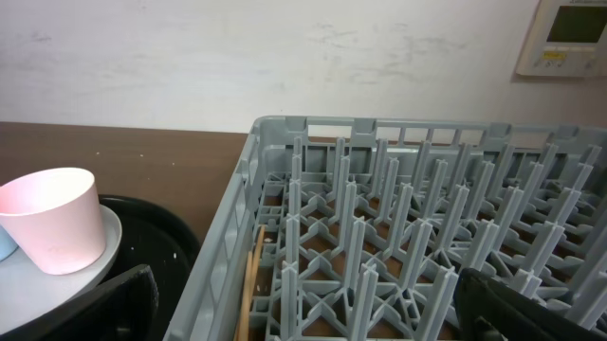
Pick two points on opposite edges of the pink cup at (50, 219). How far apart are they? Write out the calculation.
Real span ≈ 10.0 cm
Edge pixels: (42, 172), (60, 274)
Apparent span = √((60 − 42)² + (274 − 172)²) = 104 px
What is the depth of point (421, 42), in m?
0.531
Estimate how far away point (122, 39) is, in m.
0.562
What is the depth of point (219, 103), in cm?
60.8
